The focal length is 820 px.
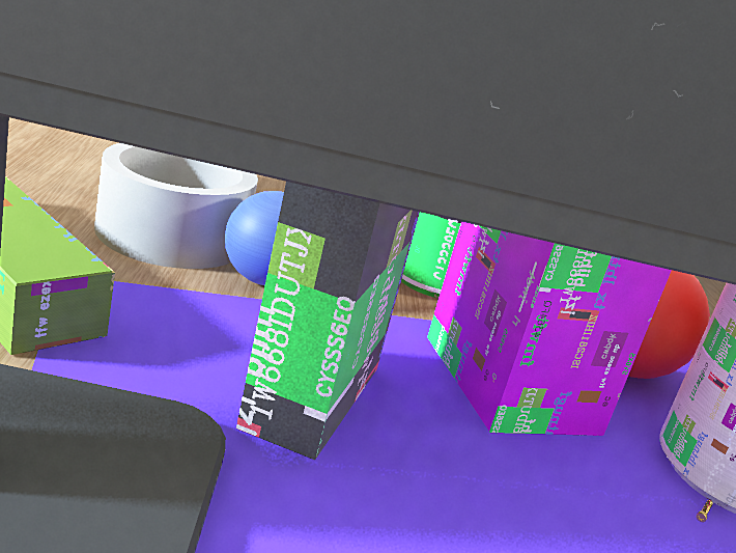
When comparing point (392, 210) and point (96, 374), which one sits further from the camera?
point (96, 374)

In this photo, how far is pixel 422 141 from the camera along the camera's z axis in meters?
0.216

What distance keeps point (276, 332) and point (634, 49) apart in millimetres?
187

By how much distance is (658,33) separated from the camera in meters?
0.204

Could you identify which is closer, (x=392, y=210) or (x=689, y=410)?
(x=392, y=210)

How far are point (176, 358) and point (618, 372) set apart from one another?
218 mm

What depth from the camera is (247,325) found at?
17.62 inches

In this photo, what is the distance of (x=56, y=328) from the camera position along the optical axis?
381 mm

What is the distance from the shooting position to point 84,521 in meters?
0.278

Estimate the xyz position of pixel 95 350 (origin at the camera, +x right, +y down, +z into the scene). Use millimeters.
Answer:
(-129, 35, 391)

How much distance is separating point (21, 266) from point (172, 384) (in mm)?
87

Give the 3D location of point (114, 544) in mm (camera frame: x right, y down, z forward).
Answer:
(-83, 88, 272)

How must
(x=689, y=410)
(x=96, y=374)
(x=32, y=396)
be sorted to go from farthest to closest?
(x=689, y=410)
(x=96, y=374)
(x=32, y=396)

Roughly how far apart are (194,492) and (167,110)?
15.2 centimetres

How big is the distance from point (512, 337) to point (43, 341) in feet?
0.717

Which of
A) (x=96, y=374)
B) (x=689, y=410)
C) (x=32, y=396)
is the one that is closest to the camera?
(x=32, y=396)

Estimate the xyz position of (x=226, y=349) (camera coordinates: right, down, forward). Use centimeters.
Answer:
(-7.2, 3.7, 42.0)

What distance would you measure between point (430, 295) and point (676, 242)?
0.317 meters

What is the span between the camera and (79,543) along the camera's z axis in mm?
269

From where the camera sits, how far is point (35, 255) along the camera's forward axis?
38.5 cm

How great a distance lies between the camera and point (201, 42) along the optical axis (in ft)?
0.680

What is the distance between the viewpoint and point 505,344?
0.398m
